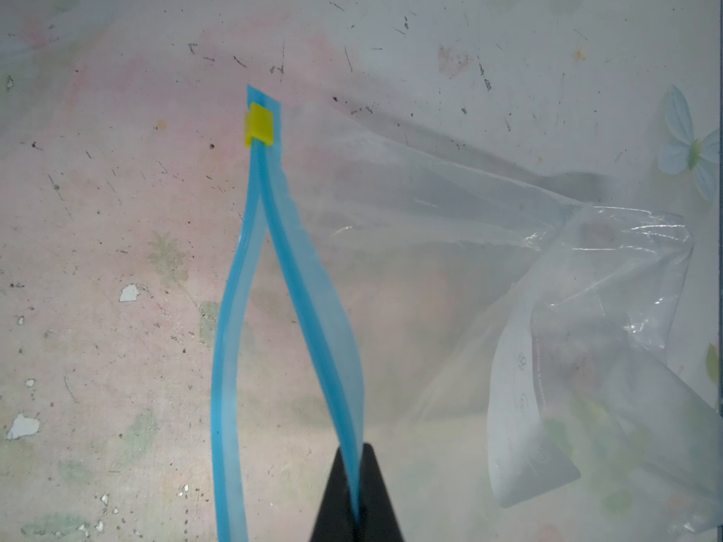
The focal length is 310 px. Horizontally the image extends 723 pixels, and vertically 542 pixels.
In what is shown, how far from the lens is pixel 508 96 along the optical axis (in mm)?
276

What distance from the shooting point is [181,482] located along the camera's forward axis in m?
0.196

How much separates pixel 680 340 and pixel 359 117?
375 millimetres

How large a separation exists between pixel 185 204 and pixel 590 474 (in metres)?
0.403

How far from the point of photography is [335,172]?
0.233 meters

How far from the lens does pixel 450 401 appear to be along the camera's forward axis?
24.9 cm

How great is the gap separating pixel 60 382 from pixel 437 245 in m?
0.272

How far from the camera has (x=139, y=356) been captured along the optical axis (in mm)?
194

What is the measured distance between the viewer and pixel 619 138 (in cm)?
30.6

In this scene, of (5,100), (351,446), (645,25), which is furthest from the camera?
(645,25)

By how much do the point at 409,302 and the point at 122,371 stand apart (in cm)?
20.3

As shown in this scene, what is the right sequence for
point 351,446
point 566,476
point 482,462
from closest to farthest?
point 351,446 → point 482,462 → point 566,476

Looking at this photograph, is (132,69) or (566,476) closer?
(132,69)

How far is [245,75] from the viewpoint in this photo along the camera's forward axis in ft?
0.722

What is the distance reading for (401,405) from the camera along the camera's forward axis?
0.782 ft

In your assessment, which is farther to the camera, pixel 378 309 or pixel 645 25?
pixel 645 25

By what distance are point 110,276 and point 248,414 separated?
0.407 feet

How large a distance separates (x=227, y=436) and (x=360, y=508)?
175 millimetres

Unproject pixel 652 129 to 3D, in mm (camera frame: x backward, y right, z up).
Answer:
(-317, 284, 130)

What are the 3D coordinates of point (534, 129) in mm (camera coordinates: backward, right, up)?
(-281, 152, 116)

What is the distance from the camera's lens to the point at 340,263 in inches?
9.09

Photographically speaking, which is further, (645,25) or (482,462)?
(645,25)

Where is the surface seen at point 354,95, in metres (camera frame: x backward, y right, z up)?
(-0.240, -0.006, 0.125)
